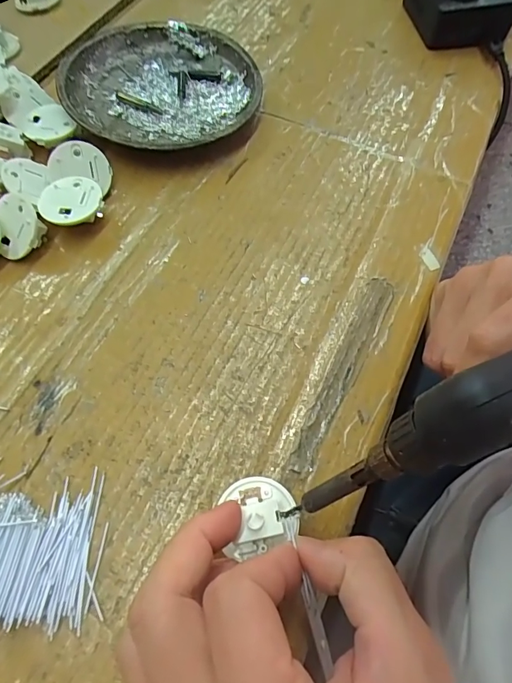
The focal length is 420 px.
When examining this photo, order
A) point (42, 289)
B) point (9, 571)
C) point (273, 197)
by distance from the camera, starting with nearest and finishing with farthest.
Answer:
point (9, 571), point (42, 289), point (273, 197)

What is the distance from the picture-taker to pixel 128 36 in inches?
13.65

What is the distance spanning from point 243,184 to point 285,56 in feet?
0.518

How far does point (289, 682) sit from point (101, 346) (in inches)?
7.09

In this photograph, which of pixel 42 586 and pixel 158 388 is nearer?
pixel 42 586

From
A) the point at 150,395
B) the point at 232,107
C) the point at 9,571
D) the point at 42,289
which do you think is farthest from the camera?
the point at 232,107

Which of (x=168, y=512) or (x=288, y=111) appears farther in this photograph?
(x=288, y=111)

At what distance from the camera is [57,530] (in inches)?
7.58

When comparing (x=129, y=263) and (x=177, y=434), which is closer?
(x=177, y=434)

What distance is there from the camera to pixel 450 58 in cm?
36.6

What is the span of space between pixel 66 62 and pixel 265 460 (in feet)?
1.052

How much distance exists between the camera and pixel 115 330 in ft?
0.800

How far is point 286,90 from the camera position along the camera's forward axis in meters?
0.337

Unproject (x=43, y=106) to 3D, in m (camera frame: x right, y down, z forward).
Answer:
(-0.156, -0.173, 0.313)

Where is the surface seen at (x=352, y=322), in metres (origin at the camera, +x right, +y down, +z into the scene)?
(0.056, -0.011, 0.247)

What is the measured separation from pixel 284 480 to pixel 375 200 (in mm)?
193

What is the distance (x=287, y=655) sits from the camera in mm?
123

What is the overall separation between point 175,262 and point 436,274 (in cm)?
16.4

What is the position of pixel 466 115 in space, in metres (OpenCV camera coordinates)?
(0.166, -0.178, 0.335)

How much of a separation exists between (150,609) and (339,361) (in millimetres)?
148

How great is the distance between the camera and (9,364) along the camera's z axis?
0.767 feet

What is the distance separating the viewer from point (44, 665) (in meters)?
0.174

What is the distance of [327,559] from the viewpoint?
0.161m
